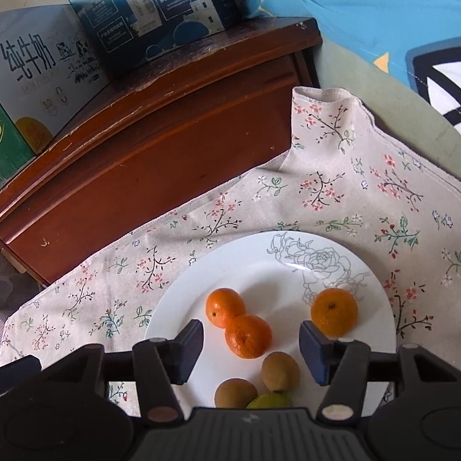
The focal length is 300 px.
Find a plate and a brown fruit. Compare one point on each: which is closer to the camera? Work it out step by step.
Plate: at (276, 272), depth ~ 26.0 cm
Brown fruit: at (281, 371), depth ~ 18.2 cm
Comparison: 18.2 < 26.0
Answer: brown fruit
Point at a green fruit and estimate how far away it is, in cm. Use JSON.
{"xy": [274, 400], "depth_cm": 16.9}
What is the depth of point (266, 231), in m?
0.296
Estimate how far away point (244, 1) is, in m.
0.354
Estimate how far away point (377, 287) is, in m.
0.207
